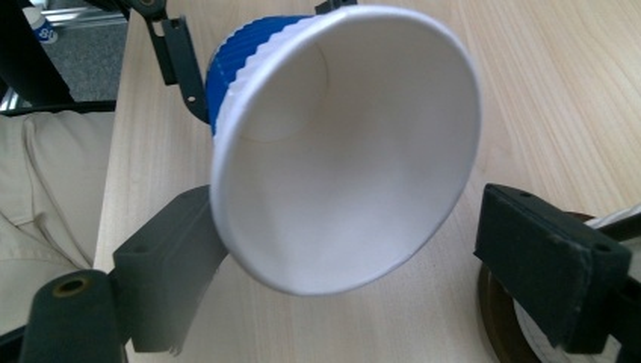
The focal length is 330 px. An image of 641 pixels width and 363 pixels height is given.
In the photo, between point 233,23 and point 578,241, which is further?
point 233,23

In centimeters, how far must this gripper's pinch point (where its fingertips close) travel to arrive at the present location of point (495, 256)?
4.7

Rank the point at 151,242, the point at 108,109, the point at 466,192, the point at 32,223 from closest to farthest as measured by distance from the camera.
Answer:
the point at 151,242 < the point at 466,192 < the point at 32,223 < the point at 108,109

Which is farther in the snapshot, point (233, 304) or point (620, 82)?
point (620, 82)

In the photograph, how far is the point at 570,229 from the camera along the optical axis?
0.227 ft

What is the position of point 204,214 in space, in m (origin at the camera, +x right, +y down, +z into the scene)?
(-0.027, 0.007, 0.077)

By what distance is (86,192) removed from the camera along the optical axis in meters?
0.269

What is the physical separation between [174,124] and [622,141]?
296mm

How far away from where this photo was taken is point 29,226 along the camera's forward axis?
0.835 ft

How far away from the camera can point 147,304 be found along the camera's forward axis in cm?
6.2

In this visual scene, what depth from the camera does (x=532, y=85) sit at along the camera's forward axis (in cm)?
23.3

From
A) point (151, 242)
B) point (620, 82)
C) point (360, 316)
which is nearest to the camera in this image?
point (151, 242)

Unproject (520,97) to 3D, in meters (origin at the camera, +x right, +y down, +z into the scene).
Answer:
(0.142, -0.059, 0.229)

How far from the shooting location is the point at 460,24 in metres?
0.259

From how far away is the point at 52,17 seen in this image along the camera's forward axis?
1.021 metres

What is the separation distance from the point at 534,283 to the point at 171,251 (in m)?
0.079

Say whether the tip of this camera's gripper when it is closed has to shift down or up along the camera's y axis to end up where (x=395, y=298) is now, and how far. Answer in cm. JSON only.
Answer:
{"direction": "down", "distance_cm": 5.4}

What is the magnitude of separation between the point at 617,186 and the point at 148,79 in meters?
0.318

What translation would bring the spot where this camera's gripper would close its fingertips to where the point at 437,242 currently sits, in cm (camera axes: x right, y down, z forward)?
(5.9, 2.6, 7.5)

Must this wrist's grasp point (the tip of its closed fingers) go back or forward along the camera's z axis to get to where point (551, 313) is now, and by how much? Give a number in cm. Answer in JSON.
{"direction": "back", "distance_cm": 4.1}

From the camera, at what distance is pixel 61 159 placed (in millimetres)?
271

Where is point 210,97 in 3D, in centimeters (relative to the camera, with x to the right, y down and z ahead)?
(-3.8, -2.9, 11.4)

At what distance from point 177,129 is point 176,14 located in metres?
0.108

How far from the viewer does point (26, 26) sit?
35.1cm

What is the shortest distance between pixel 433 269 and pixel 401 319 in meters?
0.033

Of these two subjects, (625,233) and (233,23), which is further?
(233,23)

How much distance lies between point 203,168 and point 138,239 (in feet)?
0.483
